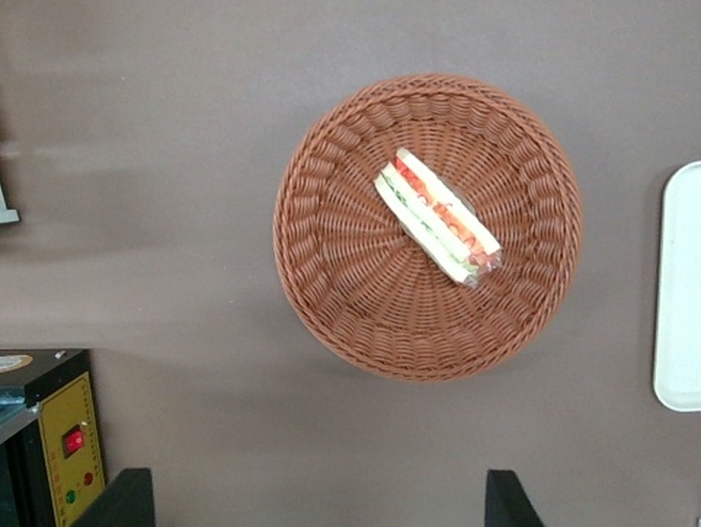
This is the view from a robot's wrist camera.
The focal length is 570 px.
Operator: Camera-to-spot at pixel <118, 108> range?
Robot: 597 mm
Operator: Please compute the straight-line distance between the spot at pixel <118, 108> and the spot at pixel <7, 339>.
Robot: 295 mm
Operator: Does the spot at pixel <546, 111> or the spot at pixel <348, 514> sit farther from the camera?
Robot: the spot at pixel <348, 514>
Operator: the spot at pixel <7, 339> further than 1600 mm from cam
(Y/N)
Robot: N
